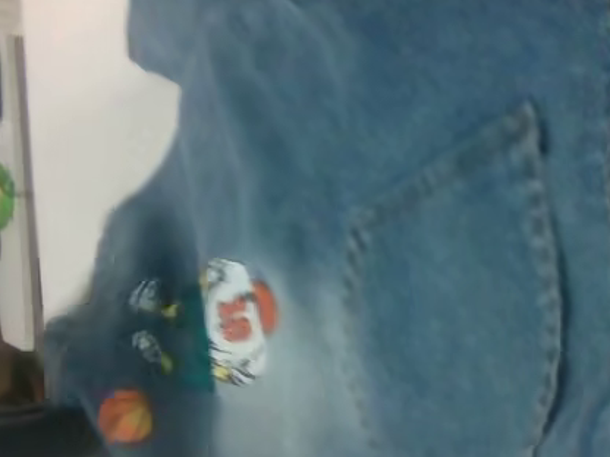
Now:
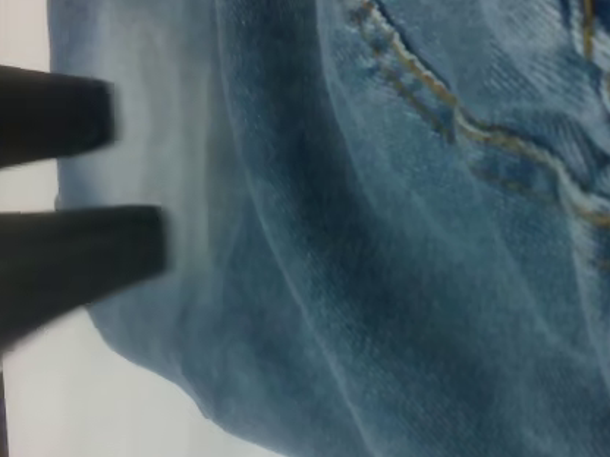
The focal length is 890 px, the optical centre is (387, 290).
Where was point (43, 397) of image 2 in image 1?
[81, 262]
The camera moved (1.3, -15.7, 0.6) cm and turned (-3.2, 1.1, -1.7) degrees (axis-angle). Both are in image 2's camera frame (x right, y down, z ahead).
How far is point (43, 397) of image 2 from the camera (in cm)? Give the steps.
Same point in image 1: (81, 262)
Lens distortion: small
Without the rotation = (81, 262) rotated by (3.2, -1.1, 1.7) degrees = (62, 202)
Shift in y = 202 − 397 = -195 px
Pixels from centre = 202 − 290 = -88 px
Depth = (focal length × move down − pixels from centre × move ahead) / shift = (890 × (-15.7) − (-88) × 0.6) / (-195) = (-13973 − (-52.8)) / (-195) = -13920.2 / (-195) = 71.4 cm
